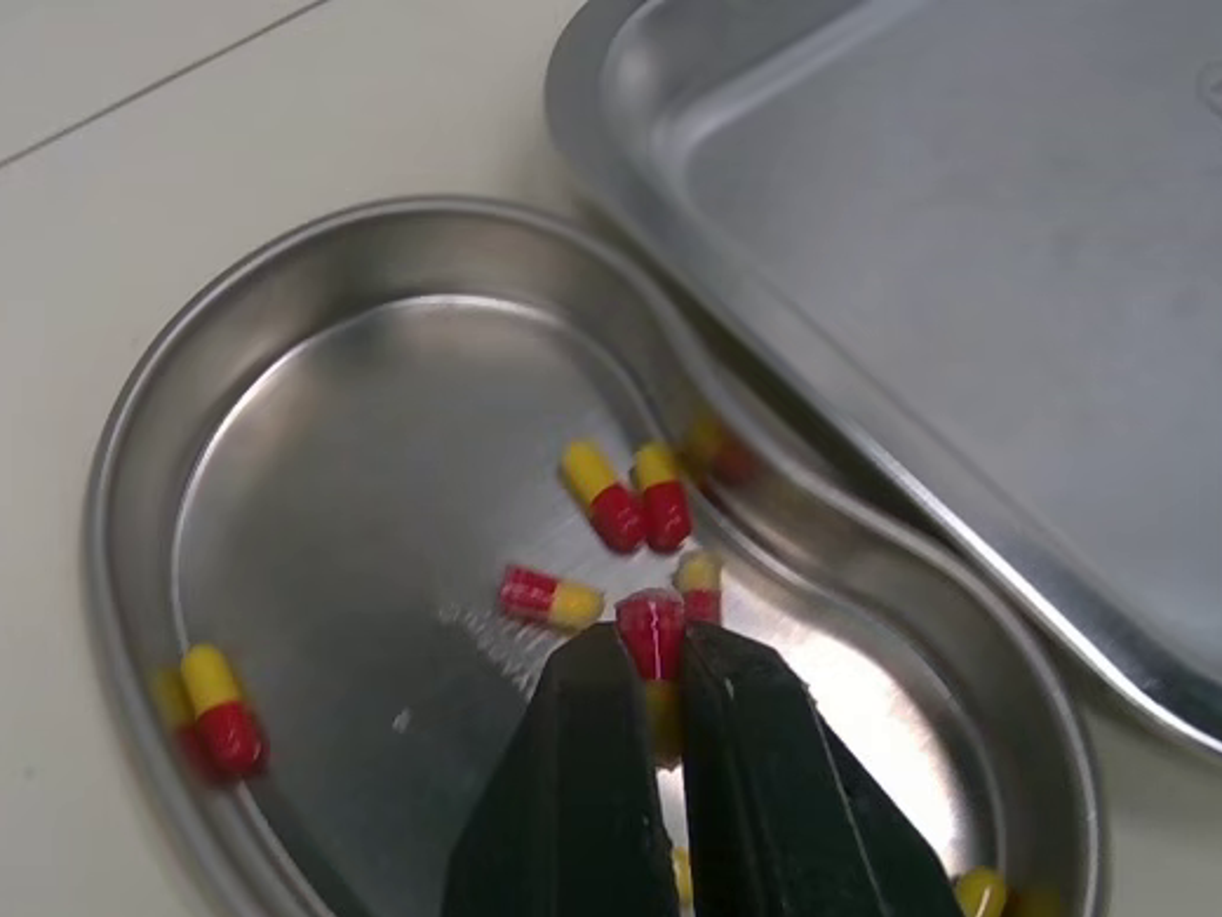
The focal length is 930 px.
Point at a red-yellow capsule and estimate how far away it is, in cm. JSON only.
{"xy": [656, 476], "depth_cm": 16.3}
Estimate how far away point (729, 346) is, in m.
0.164
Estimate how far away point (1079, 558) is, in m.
0.168
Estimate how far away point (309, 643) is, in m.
0.152
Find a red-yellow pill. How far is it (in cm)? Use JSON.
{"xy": [609, 506], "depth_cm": 16.3}
